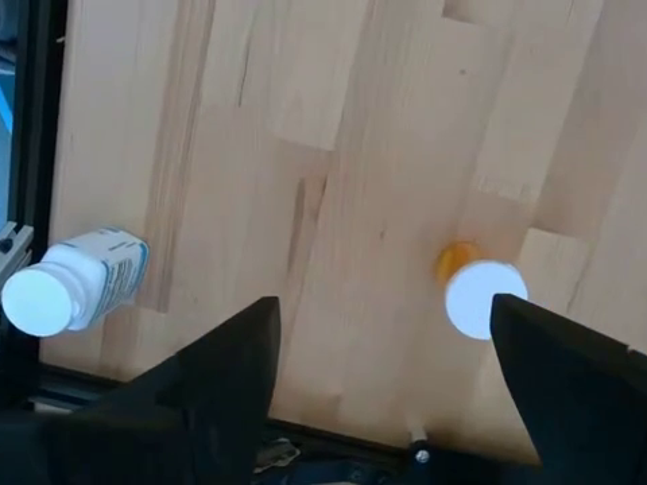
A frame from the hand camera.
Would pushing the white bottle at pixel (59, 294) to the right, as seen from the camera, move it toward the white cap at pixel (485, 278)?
yes
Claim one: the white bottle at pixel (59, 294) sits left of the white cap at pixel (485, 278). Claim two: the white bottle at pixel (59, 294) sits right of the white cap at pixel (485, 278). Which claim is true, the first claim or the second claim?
the first claim
